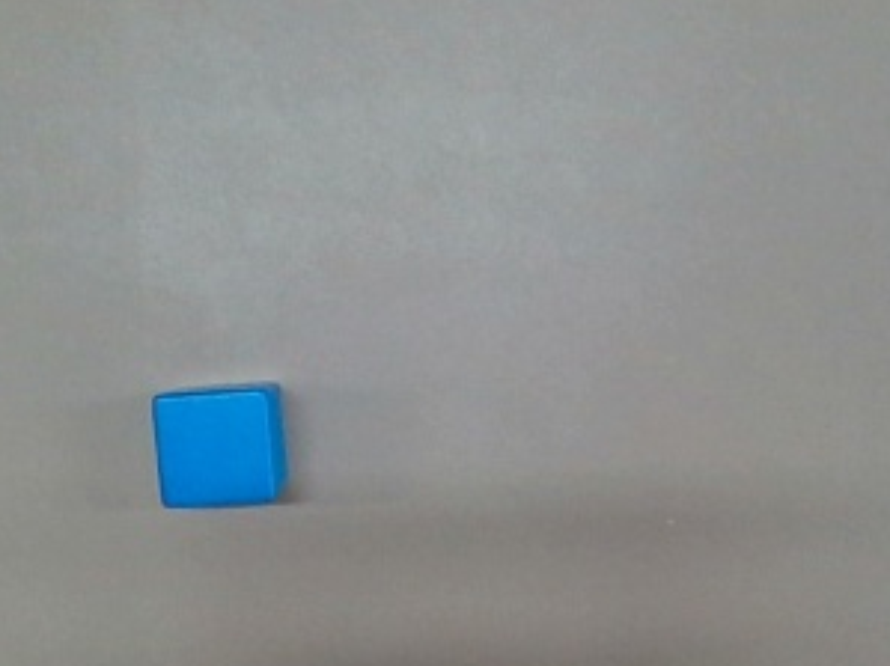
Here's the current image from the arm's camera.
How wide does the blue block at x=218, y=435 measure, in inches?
Approx. 2.2 in.
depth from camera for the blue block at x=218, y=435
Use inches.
Approx. 19.5 in.
